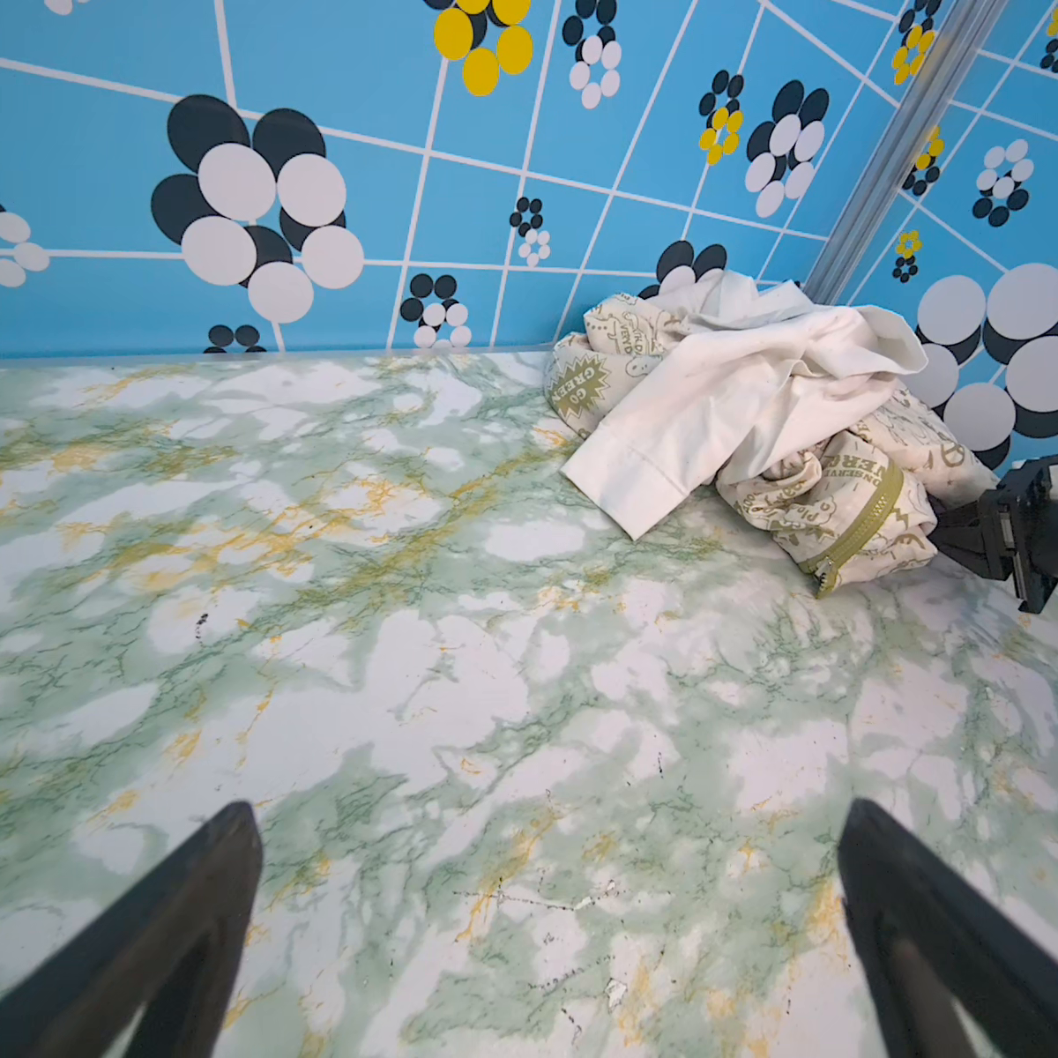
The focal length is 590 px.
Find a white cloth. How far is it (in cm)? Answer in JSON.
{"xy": [777, 372], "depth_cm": 50.6}
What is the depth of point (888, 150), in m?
0.757
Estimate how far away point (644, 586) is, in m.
0.464
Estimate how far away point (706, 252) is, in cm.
75.2
